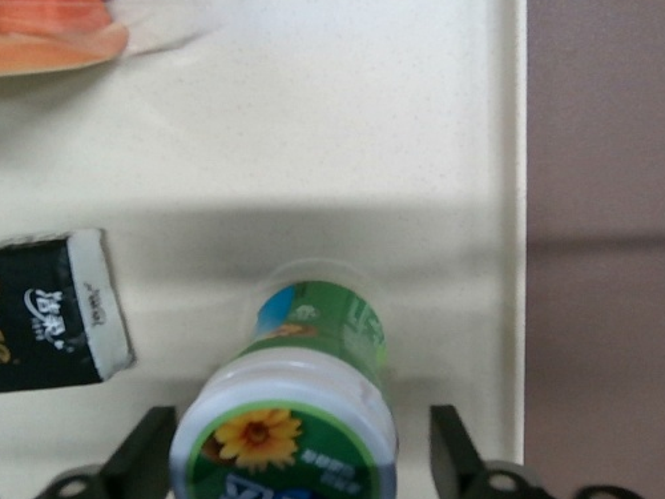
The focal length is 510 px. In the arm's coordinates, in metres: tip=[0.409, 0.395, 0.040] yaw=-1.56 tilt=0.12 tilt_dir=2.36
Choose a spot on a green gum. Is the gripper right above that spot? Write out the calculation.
Green gum: pixel (298, 443)
Where the gripper would land: (307, 417)
Error right in the image ≈ 0.004 m
Error up in the image ≈ 0.015 m, after correcting for the viewing angle (in raw pixels, the point is below the landing spot)
Image right, in the arm's axes = (cos(yaw), sin(yaw)) = (cos(-1.56), sin(-1.56)) = (0.011, -1.000)
Image up, in the arm's axes = (-sin(yaw), cos(yaw)) = (1.000, 0.011)
Move = error right × image right + error up × image up = 0.004 × (0.011, -1.000) + 0.015 × (1.000, 0.011) = (0.015, -0.004) m
Goal = tip + move = (0.409, 0.395) + (0.015, -0.004) = (0.424, 0.391) m
Distance to move = √(0.015² + (-0.004)²) = 0.016 m
Lined up (within 0.02 m)? 0.016 < 0.02, so yes
